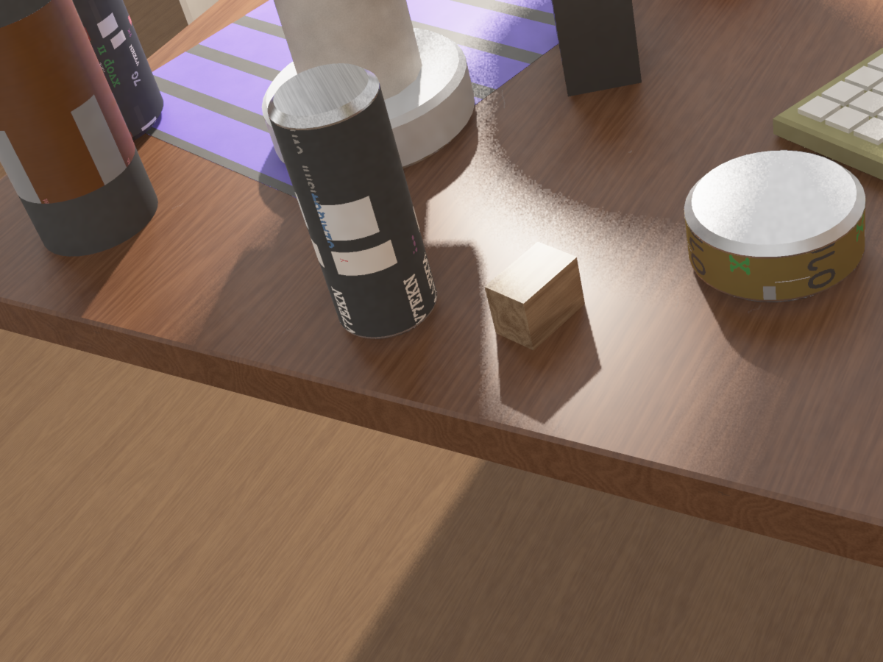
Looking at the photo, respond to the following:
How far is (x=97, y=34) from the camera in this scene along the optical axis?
79.5 centimetres

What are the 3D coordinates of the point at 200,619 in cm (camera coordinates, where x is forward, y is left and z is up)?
(143.4, 28.0, -33.5)

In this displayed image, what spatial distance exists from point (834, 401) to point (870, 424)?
2.0 cm

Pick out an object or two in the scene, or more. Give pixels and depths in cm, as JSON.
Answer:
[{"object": "can", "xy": [354, 198], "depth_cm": 57.2}]

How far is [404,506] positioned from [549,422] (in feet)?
3.144

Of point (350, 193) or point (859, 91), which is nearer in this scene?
point (350, 193)

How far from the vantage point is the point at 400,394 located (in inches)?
23.55

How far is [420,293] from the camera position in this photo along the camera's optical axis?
62.2 cm

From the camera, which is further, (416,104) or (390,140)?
(416,104)

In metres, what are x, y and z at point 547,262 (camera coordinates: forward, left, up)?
(0.603, -0.052, 0.034)

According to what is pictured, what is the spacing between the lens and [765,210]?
0.589 metres

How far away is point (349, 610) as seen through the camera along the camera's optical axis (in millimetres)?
1399

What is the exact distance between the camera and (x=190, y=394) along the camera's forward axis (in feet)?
5.728

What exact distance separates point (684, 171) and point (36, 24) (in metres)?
0.362

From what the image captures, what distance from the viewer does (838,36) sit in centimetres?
76.1

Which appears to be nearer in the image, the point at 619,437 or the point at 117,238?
the point at 619,437

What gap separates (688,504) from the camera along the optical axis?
0.537 m

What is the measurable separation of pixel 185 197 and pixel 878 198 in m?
0.412
